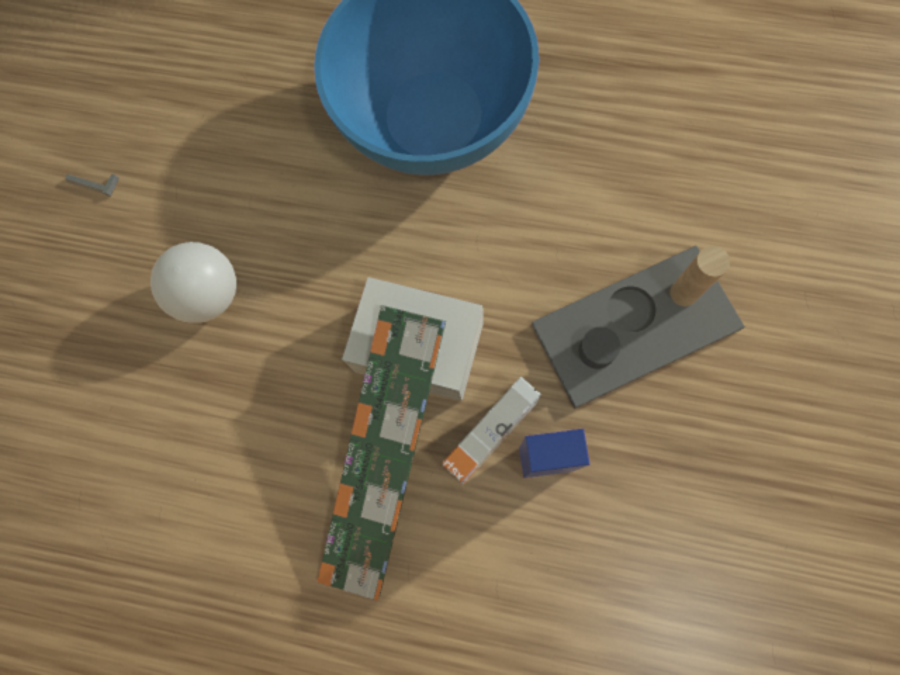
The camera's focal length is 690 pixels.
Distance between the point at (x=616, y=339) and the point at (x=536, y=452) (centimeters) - 11.5 centimeters
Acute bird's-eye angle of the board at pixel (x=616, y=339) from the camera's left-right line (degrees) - 25 degrees
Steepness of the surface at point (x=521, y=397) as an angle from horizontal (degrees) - 0 degrees
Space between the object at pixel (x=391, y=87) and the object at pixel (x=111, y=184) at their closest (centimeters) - 18.3 centimeters
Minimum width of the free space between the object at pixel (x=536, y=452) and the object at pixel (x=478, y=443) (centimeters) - 1.1 centimeters
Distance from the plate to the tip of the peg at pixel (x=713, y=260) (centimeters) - 6.6 centimeters
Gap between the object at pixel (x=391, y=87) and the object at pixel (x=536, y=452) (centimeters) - 18.6 centimeters
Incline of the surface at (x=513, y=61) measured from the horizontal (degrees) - 65 degrees
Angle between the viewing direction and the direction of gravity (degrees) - 14 degrees
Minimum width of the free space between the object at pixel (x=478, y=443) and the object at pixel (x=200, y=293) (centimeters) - 18.9 centimeters
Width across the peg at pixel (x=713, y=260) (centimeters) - 2.0 centimeters
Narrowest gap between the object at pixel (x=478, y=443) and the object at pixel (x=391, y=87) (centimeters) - 14.7 centimeters
